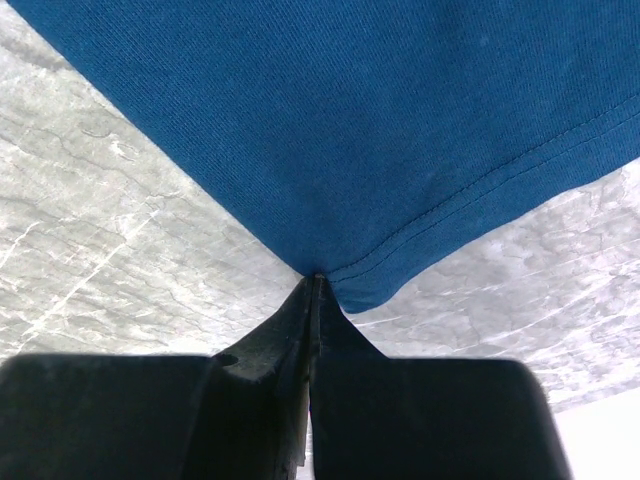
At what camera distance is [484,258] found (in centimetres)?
15.1

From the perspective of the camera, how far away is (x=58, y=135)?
0.10m

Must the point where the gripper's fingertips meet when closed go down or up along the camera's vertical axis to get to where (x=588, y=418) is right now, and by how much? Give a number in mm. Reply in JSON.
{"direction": "down", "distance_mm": 122}

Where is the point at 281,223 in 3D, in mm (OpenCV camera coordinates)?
(-15, -5, 125)

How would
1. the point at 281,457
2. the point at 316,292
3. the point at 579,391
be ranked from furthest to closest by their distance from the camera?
the point at 579,391 → the point at 316,292 → the point at 281,457

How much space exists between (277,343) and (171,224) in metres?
0.06

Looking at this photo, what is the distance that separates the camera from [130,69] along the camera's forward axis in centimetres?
8.6

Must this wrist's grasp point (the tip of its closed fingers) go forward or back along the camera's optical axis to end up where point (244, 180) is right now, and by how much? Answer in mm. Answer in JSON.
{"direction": "back", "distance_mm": 38}

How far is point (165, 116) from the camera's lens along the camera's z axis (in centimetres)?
9.5

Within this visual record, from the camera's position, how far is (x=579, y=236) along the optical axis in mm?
148

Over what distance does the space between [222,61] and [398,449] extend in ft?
0.28

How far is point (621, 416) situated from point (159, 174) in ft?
1.16

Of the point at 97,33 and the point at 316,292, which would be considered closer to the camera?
the point at 97,33

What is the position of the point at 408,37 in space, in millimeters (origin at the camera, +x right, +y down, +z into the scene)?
(18, -46, 90)

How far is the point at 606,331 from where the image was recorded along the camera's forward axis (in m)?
0.21

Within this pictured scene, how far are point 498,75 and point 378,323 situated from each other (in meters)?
0.11

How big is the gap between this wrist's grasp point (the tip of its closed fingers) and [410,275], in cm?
3.7

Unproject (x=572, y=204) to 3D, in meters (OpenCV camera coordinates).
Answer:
(0.085, -0.012, 0.135)

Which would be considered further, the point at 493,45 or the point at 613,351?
the point at 613,351

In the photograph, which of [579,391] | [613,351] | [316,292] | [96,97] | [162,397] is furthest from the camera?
[579,391]

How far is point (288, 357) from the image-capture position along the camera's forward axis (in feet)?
0.25

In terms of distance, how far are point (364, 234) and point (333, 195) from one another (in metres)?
0.02

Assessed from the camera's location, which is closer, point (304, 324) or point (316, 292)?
point (304, 324)

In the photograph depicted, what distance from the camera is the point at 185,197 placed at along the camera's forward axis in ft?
0.38

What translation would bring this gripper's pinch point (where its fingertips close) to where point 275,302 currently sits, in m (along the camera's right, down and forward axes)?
(-0.015, 0.007, 0.007)

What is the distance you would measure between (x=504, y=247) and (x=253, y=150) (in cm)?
10.0

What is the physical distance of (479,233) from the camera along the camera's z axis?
13.8 cm
